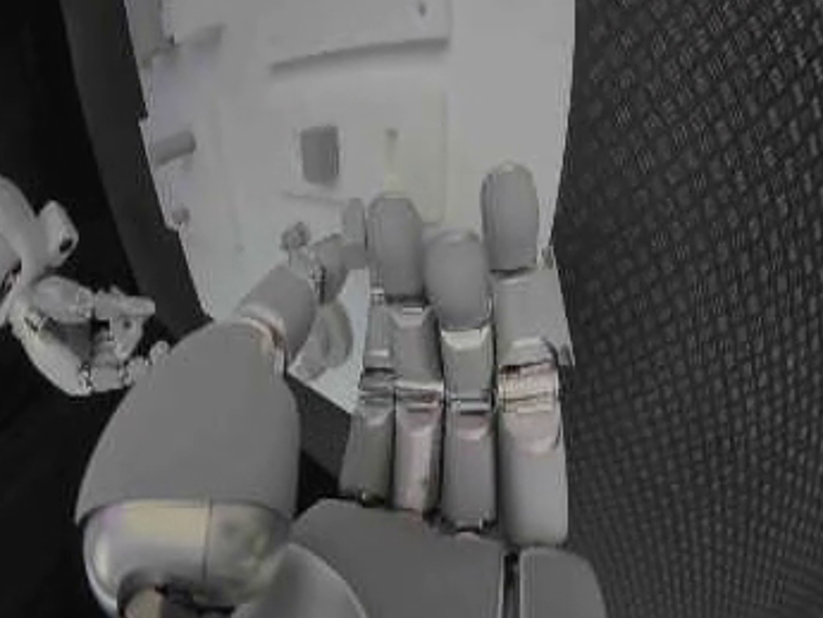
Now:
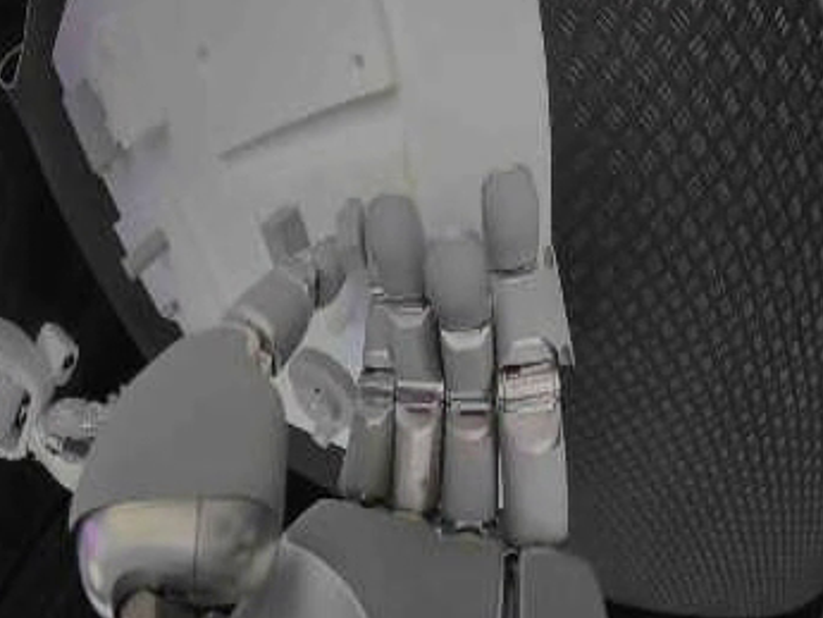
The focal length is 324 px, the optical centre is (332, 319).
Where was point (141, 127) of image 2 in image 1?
[195, 26]
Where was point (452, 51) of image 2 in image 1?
[499, 27]
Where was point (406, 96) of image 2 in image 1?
[454, 53]
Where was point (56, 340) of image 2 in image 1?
[57, 219]
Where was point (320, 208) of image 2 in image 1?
[358, 140]
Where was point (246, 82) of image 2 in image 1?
[316, 3]
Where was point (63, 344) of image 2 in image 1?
[63, 226]
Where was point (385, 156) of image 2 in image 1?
[426, 98]
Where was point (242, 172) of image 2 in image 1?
[288, 87]
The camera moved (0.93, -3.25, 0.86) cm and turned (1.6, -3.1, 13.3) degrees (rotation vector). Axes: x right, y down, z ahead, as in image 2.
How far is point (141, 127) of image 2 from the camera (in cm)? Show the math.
Match in image 1: (195, 26)
Lens distortion: too large to triangulate
Estimated depth: about 17.1 cm
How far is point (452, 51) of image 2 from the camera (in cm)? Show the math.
Match in image 1: (499, 27)
Lens distortion: too large to triangulate
Estimated depth: about 9.1 cm
